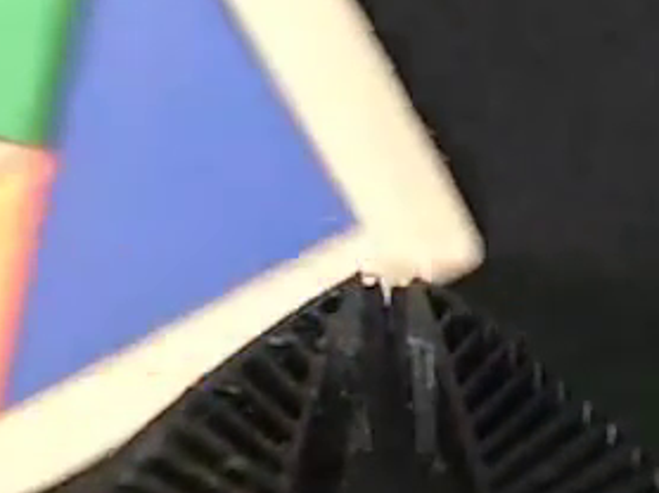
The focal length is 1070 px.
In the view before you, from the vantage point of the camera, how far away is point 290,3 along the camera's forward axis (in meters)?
0.117

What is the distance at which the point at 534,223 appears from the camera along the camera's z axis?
0.438 ft

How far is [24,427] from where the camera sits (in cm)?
13.9

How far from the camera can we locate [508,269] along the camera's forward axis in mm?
136

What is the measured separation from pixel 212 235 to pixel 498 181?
1.38 inches

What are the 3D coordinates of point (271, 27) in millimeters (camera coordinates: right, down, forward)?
(-6, -24, 118)

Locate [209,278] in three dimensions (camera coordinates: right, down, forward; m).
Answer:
(-0.014, 0.004, 0.132)

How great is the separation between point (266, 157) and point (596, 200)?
41mm

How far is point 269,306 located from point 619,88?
5.0 centimetres

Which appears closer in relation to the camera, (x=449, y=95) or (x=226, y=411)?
(x=226, y=411)

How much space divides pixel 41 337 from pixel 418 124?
0.168 feet

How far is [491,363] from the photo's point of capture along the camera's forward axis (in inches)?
4.40

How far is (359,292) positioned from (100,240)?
0.101ft

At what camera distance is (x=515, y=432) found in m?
0.104

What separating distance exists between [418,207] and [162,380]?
0.038 m

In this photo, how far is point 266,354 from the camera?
113 millimetres

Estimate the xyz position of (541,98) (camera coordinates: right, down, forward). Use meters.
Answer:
(0.025, -0.018, 0.127)

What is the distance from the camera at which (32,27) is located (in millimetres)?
118

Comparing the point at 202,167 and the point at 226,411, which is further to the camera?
the point at 202,167

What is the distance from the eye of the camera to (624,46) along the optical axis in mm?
125
